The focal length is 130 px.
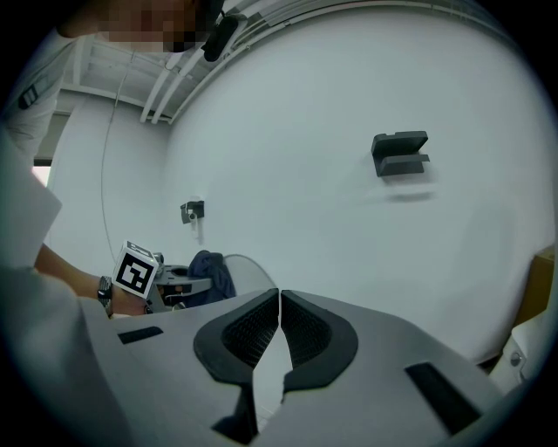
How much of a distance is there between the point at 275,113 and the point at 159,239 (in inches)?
75.38

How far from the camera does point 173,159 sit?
1.125m

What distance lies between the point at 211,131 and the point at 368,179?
3.435 ft

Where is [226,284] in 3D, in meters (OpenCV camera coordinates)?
(-0.122, 0.130, 0.265)

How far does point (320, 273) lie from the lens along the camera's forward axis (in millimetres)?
455

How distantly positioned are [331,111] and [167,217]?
5.411ft

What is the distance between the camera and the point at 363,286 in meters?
0.382

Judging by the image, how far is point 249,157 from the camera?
0.602 meters

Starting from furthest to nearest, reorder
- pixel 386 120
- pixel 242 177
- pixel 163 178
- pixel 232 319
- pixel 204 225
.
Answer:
pixel 163 178
pixel 204 225
pixel 242 177
pixel 386 120
pixel 232 319

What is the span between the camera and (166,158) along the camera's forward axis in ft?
4.173

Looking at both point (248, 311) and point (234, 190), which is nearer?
point (248, 311)

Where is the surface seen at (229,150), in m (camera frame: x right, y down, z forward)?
(-0.299, -0.435, 0.674)

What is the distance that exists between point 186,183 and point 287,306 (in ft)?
4.051

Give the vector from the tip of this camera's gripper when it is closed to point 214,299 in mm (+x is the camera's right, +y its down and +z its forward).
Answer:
(-141, 113, 146)

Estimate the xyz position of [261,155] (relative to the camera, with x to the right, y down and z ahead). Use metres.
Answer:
(-0.094, -0.326, 0.568)

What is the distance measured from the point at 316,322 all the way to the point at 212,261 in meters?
0.257

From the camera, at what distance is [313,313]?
71 millimetres

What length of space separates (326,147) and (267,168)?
0.860ft

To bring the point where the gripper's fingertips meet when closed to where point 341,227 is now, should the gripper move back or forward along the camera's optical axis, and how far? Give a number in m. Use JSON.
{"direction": "forward", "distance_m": 0.313}

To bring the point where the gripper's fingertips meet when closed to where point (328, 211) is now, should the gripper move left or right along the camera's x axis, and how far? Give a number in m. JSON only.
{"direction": "right", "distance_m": 0.170}

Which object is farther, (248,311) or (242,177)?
(242,177)

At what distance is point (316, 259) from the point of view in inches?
18.21

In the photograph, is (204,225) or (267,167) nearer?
(267,167)

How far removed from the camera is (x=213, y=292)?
25.2 centimetres

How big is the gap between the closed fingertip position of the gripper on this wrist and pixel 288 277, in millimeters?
443

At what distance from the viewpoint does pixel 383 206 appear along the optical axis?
35.3 cm

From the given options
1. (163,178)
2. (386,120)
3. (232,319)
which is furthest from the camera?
(163,178)
